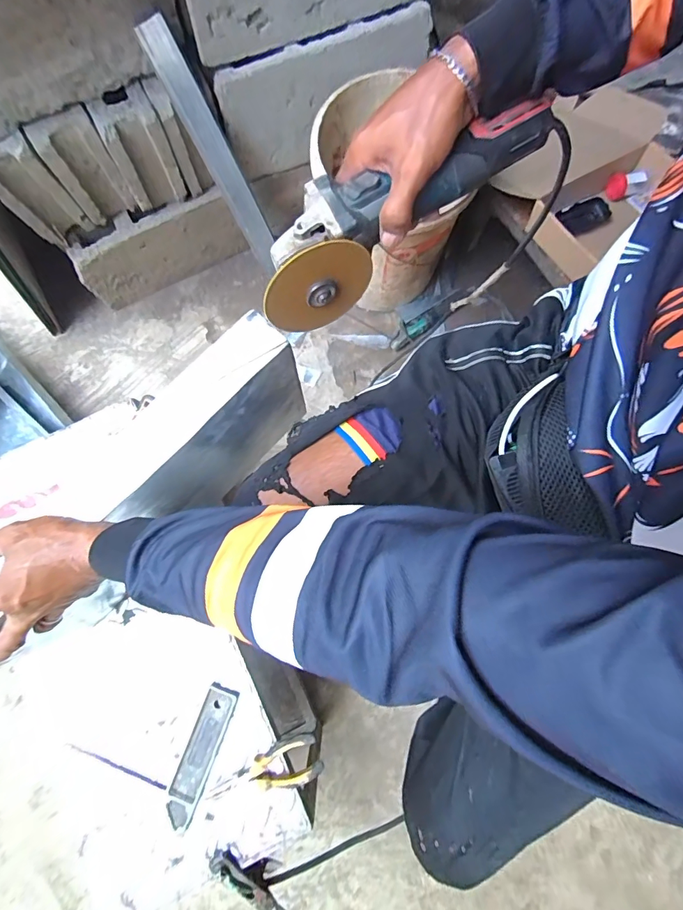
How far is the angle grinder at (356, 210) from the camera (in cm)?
36.8
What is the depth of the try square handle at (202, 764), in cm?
57.6
